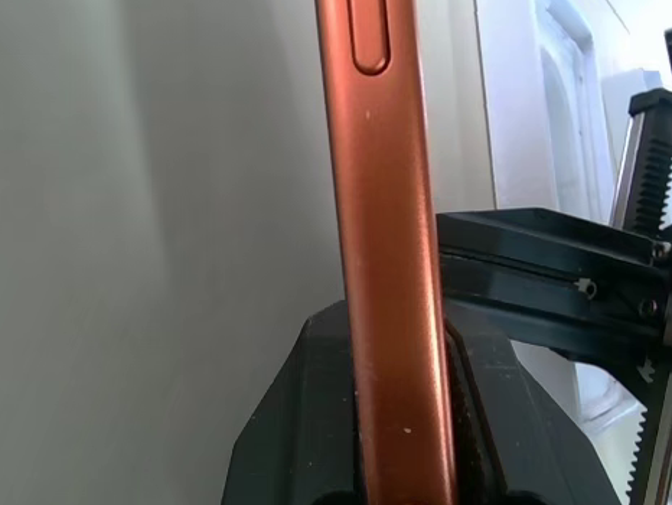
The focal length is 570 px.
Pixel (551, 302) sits 5 inches from the camera.
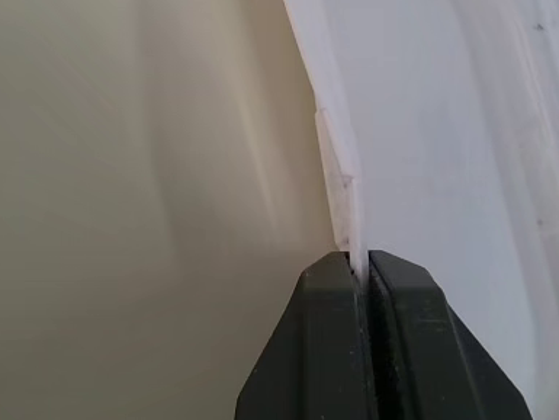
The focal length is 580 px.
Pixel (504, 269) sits 5 inches from the camera.
